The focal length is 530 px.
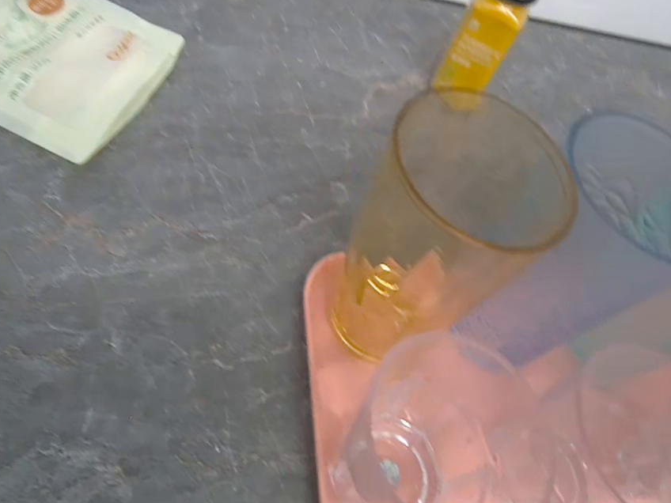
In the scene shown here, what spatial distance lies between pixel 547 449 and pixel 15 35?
0.402 metres

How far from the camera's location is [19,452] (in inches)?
9.73

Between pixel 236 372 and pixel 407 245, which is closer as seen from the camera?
pixel 407 245

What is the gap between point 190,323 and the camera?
307 millimetres

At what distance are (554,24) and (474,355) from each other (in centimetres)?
52.2

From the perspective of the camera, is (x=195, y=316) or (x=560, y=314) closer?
(x=560, y=314)

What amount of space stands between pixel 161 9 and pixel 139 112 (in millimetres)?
111

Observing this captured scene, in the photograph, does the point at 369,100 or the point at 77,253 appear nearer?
the point at 77,253

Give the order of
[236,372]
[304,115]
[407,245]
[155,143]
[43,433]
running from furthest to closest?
[304,115]
[155,143]
[236,372]
[43,433]
[407,245]

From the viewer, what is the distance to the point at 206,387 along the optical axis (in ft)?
0.952

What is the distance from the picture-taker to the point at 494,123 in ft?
0.834

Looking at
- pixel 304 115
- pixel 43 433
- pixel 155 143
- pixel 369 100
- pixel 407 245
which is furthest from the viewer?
pixel 369 100

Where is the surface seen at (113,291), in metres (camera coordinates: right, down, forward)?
(-0.131, 0.023, 0.303)

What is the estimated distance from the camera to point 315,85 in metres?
0.441

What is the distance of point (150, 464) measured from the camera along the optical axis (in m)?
0.262

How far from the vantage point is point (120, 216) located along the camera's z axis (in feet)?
1.079

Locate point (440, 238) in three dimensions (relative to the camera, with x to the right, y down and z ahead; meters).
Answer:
(0.039, -0.004, 0.208)

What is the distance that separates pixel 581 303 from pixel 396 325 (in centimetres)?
8.9

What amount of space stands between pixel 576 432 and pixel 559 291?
62 millimetres

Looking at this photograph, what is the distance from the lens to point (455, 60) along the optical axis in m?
0.446

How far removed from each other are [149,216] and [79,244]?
4.6 cm

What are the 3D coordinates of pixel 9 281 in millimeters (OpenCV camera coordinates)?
(-185, 17, 288)

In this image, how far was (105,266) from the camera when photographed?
309mm
